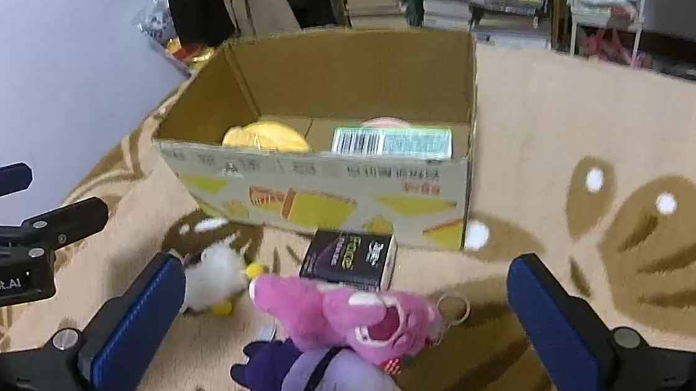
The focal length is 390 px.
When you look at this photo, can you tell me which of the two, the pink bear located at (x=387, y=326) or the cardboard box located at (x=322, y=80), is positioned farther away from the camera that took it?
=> Of the pink bear located at (x=387, y=326) and the cardboard box located at (x=322, y=80), the one farther from the camera is the cardboard box.
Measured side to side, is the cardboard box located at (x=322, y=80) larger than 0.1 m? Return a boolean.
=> true
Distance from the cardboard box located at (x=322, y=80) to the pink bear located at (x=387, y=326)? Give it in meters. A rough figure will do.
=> The straight-line distance between the pink bear located at (x=387, y=326) and the cardboard box located at (x=322, y=80) is 0.24 m.
